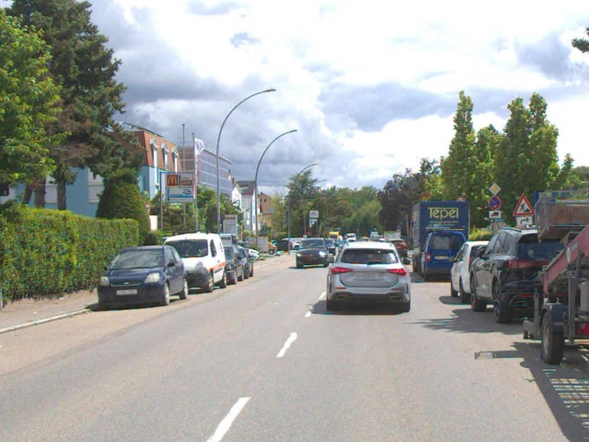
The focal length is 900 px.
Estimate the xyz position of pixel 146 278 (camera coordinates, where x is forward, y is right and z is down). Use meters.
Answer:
(22.37, -3.57, 1.34)

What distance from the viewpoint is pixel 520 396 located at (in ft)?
28.8

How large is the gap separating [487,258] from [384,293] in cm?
227

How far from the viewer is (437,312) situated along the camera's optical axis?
62.5 feet

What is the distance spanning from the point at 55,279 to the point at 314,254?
2762 centimetres

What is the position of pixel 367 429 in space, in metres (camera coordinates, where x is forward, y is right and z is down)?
(7.31, 0.59, 1.62)

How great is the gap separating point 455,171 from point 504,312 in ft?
144

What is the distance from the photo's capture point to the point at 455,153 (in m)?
59.7

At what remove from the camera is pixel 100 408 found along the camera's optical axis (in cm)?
844

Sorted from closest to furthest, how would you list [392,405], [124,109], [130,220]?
[392,405] < [130,220] < [124,109]

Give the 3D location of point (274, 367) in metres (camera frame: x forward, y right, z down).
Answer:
(10.85, -0.24, 1.67)

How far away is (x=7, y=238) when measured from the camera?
2165 centimetres

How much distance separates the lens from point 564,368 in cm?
1065

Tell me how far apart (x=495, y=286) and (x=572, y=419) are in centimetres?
962

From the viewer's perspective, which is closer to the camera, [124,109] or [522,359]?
[522,359]

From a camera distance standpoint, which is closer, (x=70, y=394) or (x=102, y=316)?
(x=70, y=394)

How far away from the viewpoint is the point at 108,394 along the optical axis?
926 cm

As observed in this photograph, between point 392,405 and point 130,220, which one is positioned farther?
point 130,220

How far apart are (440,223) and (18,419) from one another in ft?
88.1

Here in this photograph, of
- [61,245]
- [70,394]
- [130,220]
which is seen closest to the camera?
[70,394]

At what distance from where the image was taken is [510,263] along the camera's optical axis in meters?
16.2

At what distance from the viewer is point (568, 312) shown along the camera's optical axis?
12467 millimetres

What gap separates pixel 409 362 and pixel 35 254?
48.0 feet
